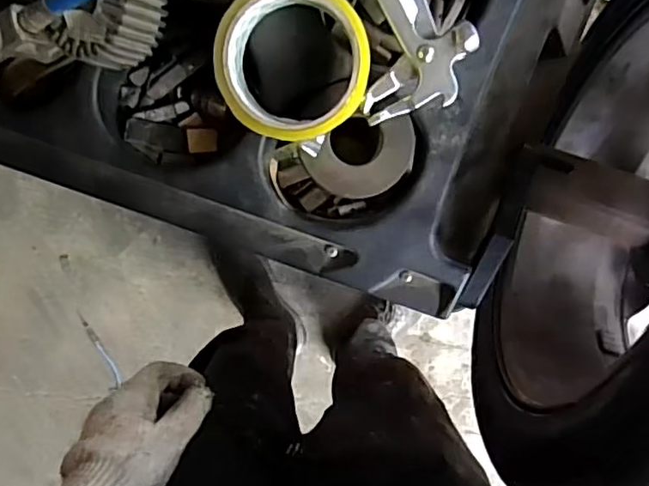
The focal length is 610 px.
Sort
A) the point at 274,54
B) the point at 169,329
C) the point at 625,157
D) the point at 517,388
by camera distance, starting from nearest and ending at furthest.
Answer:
the point at 274,54 < the point at 517,388 < the point at 625,157 < the point at 169,329

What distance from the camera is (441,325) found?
1261mm

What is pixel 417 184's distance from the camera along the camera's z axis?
17.35 inches

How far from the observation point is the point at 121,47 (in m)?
0.369

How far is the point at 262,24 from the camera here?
15.88 inches

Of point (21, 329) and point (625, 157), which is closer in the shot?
point (625, 157)

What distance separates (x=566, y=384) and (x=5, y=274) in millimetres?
1160

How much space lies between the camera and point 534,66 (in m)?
0.476

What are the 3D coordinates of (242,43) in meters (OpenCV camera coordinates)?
(-0.054, -0.131, 0.401)

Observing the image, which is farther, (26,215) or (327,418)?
(26,215)

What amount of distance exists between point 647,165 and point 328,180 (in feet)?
1.787

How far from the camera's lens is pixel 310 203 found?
1.530ft

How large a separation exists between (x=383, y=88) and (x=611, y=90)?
448 mm

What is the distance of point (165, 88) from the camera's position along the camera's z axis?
46.3 cm

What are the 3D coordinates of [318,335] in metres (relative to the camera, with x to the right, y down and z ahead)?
(-0.014, 0.196, 1.278)

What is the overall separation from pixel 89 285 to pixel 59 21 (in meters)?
1.016

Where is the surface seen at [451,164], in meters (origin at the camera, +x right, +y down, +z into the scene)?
(0.093, -0.057, 0.446)

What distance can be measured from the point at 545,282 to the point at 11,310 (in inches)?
43.94

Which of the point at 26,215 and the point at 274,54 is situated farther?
the point at 26,215

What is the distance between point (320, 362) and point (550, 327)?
61.3 centimetres

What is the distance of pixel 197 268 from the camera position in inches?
50.85

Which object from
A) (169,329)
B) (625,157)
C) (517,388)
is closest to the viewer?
(517,388)

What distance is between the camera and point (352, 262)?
0.460 meters
